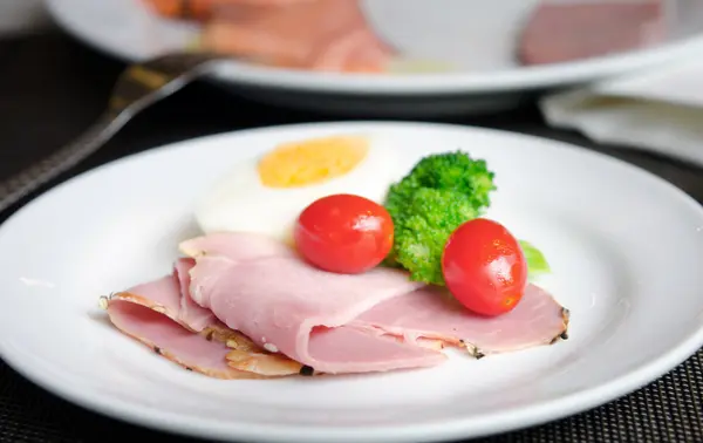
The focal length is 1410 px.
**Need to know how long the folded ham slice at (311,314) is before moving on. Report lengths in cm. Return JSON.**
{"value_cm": 12.3}

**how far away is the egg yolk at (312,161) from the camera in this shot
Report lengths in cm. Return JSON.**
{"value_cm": 42.6}

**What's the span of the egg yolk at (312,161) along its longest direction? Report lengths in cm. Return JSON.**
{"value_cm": 3.4}

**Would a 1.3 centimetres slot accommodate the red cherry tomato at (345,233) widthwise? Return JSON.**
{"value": false}

